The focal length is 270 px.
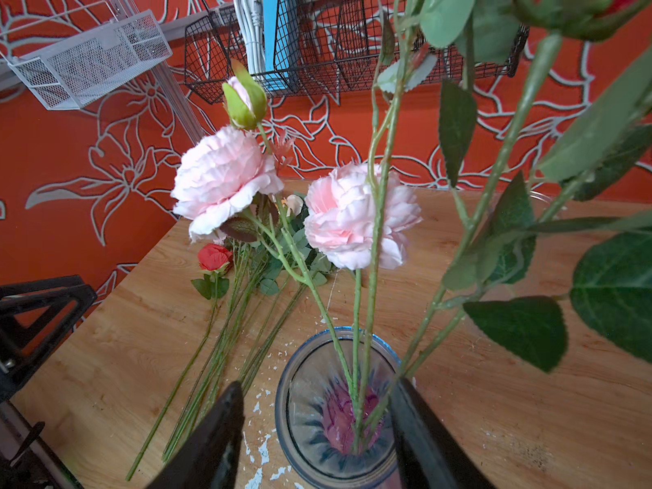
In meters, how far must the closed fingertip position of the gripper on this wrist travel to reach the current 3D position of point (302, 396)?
0.144

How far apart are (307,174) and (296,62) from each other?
1.136 feet

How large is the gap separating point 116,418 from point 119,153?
58.1cm

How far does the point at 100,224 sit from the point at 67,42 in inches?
14.99

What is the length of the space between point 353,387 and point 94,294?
0.244 meters

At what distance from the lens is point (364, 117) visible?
0.615 metres

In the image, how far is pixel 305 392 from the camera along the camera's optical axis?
226 millimetres

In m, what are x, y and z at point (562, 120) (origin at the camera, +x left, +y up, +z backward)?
(-0.405, 0.200, -0.473)

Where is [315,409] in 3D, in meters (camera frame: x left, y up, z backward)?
(0.009, -0.127, -0.229)

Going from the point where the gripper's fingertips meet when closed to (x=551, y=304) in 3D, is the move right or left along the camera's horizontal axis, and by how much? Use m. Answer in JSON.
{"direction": "right", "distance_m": 0.082}

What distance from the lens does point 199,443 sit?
0.067 meters

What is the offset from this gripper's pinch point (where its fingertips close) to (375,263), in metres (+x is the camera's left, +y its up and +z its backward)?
(-0.034, 0.037, -0.073)

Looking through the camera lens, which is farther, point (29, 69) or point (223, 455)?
point (29, 69)

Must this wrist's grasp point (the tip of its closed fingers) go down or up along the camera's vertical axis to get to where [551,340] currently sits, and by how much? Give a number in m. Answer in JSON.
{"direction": "up", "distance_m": 0.018}

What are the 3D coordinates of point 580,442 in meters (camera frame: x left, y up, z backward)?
(-0.285, -0.208, -0.322)

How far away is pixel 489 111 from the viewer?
50.8 centimetres

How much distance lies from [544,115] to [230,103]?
0.552 meters

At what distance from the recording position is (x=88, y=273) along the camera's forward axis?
67.7cm

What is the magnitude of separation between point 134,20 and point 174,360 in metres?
0.664

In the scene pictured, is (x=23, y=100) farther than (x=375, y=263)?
Yes

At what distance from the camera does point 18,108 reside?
52.4 centimetres

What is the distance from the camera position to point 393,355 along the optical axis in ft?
0.693

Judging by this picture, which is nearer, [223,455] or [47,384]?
[223,455]

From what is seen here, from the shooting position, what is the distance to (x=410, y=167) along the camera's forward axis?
0.656m

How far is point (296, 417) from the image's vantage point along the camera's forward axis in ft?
0.690

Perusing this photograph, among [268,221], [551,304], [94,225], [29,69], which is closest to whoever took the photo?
[551,304]

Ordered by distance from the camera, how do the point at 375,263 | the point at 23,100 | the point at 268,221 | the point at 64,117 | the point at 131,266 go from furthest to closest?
the point at 131,266 → the point at 64,117 → the point at 23,100 → the point at 268,221 → the point at 375,263
